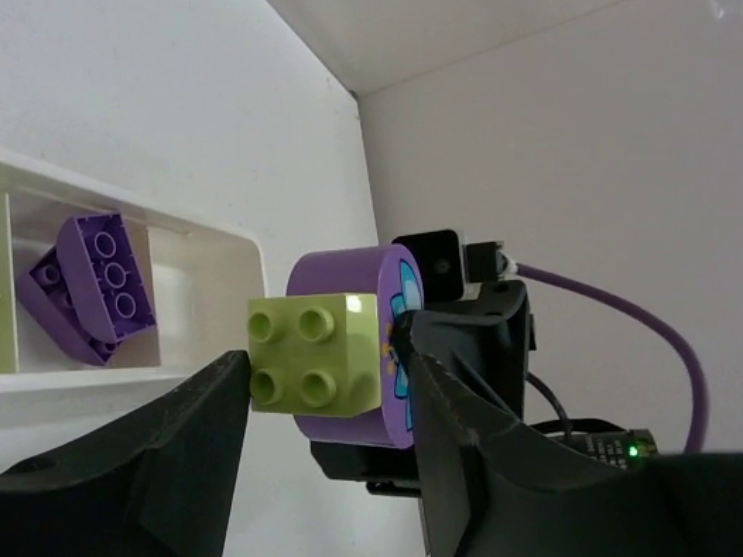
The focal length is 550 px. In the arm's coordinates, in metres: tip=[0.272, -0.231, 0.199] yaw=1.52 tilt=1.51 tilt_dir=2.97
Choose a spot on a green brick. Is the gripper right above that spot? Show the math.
Green brick: pixel (311, 355)
Spot straight below the gripper: (337, 363)
Offset right in the picture ≈ -0.009 m
Offset up in the picture ≈ -0.001 m
Picture right, in the arm's axes = (cos(yaw), sin(yaw)) = (cos(1.52), sin(1.52)) = (0.051, 0.999)
Picture up, in the arm's axes = (-sin(yaw), cos(yaw)) = (-0.999, 0.051)
Move = offset right × picture right + offset up × picture up = -0.009 × (0.051, 0.999) + (-0.001) × (-0.999, 0.051) = (0.001, -0.009) m
Goal = tip + move = (0.272, -0.231) + (0.001, -0.009) = (0.273, -0.240) m
Distance to move = √(0.001² + (-0.009)²) = 0.009 m
Lined up (within 0.02 m)? 0.009 < 0.02, so yes
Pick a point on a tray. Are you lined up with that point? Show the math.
Tray: pixel (116, 194)
Spot straight below the gripper: (337, 363)
Offset right in the picture ≈ 0.014 m (measured in the arm's xy plane; from this camera angle, the point appears left of the landing spot)
Offset up in the picture ≈ 0.126 m
Picture right, in the arm's axes = (cos(yaw), sin(yaw)) = (cos(1.52), sin(1.52)) = (0.051, 0.999)
Picture up, in the arm's axes = (-sin(yaw), cos(yaw)) = (-0.999, 0.051)
Move = offset right × picture right + offset up × picture up = 0.014 × (0.051, 0.999) + 0.126 × (-0.999, 0.051) = (-0.125, 0.020) m
Goal = tip + move = (0.272, -0.231) + (-0.125, 0.020) = (0.147, -0.211) m
Distance to move = √((-0.125)² + 0.020²) = 0.127 m
Lined up (within 0.02 m)? 0.127 ≥ 0.02, so no
